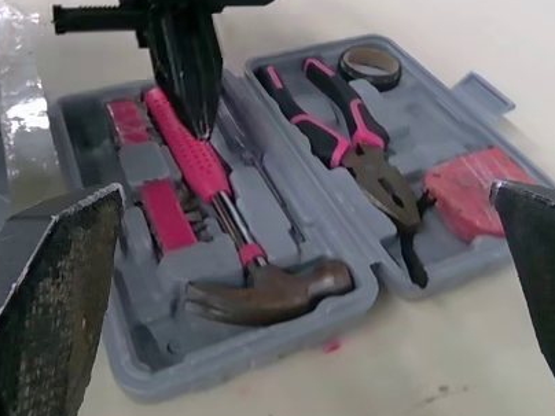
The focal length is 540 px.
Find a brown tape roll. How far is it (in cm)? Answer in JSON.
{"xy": [368, 63], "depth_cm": 37.8}
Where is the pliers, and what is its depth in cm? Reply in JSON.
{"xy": [359, 154], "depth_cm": 31.3}
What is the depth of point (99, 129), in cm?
32.6
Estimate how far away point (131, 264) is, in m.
0.251
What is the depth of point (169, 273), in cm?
24.6
